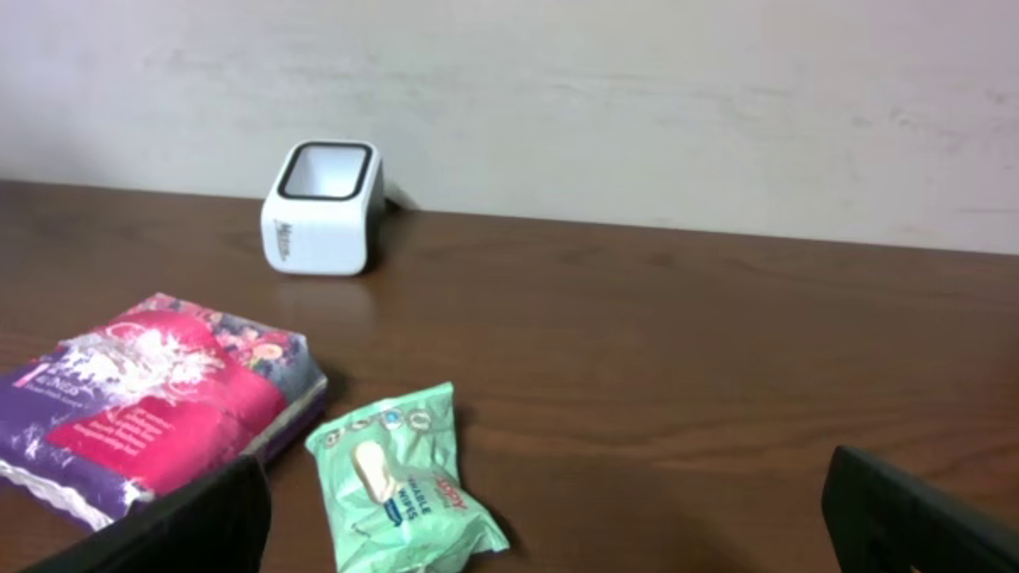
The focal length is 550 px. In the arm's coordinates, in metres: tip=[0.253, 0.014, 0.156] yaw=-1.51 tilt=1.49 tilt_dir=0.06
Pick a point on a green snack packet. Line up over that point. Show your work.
Green snack packet: pixel (400, 492)
Going straight down, the gripper lands: below the image
Error right in the image: about -0.058 m
Error up in the image: about 0.106 m
Image right, in the arm's axes = (cos(yaw), sin(yaw)) = (cos(-1.51), sin(-1.51)) = (0.061, -0.998)
Image up, in the arm's axes = (-sin(yaw), cos(yaw)) = (0.998, 0.061)
Move = error right * image right + error up * image up = -0.058 * (0.061, -0.998) + 0.106 * (0.998, 0.061) = (0.102, 0.064) m
Goal = tip + move = (0.253, 0.014) + (0.102, 0.064) = (0.355, 0.078) m
Length of the move = sqrt(0.102^2 + 0.064^2) = 0.120 m
Lined up to begin with (within 0.02 m)? 0.120 >= 0.02, so no
